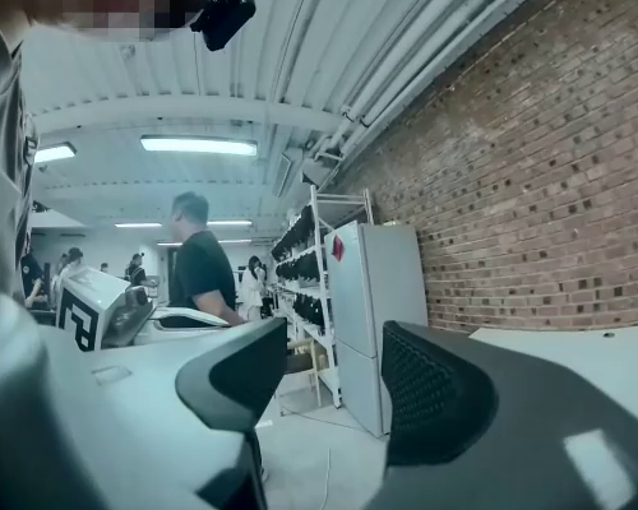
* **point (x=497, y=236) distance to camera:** 82cm.
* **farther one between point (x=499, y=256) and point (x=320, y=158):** Point (x=320, y=158).
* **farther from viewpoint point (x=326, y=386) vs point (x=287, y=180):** Point (x=287, y=180).
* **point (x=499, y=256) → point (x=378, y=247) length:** 73cm.
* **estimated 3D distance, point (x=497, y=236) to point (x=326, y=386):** 199cm.
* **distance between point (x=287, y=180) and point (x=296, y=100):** 131cm.
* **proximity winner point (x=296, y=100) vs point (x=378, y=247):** Point (x=378, y=247).
